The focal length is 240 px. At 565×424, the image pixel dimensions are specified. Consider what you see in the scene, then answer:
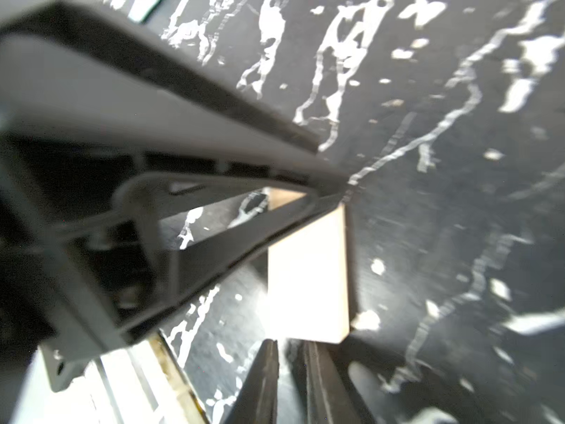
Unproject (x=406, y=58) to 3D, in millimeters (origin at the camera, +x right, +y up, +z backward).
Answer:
(54, 62, -101)

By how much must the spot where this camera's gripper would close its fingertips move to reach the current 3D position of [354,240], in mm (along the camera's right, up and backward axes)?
(25, 41, -3)

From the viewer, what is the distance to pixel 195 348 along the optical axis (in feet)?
0.412

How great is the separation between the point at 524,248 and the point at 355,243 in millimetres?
53

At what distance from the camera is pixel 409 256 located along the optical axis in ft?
0.285

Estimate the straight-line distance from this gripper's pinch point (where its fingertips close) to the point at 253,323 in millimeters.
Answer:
26

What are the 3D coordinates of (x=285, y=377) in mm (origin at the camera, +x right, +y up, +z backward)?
(1, -66, -100)

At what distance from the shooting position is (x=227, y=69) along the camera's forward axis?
154 mm

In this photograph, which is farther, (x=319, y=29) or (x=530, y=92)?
(x=319, y=29)

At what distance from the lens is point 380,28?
0.110 m

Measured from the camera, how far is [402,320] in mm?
84

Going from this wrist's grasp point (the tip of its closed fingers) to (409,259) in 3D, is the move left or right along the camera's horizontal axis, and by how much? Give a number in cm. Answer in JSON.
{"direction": "right", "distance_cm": 4.2}

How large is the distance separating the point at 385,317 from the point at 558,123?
8.3 cm

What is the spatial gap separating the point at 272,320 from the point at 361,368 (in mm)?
38

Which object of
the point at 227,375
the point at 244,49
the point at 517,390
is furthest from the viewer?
the point at 244,49

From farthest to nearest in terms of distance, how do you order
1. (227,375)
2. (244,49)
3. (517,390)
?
(244,49), (227,375), (517,390)

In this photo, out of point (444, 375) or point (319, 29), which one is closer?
point (444, 375)

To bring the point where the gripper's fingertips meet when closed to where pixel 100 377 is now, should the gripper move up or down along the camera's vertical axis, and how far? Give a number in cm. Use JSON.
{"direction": "down", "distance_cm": 4.7}

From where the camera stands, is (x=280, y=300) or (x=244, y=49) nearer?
(x=280, y=300)

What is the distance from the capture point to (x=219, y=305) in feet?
0.404

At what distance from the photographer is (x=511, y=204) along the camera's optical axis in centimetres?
7.5

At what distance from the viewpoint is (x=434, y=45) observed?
0.097m

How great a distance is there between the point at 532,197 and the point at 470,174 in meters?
0.018

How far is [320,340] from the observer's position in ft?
0.292

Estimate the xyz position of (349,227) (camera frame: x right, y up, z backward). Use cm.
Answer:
(2.9, -0.6, -9.9)
